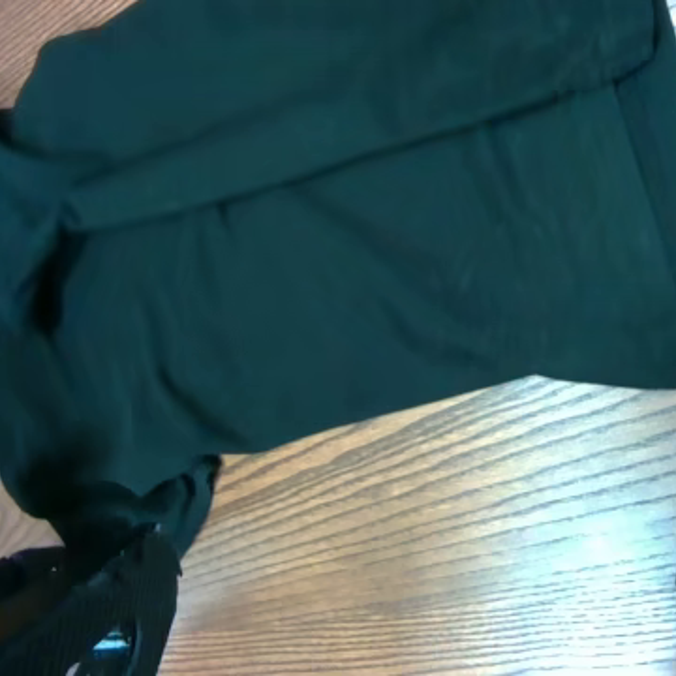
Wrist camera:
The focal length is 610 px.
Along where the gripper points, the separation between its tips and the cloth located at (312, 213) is 10.6in.
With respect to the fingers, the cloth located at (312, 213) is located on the left.
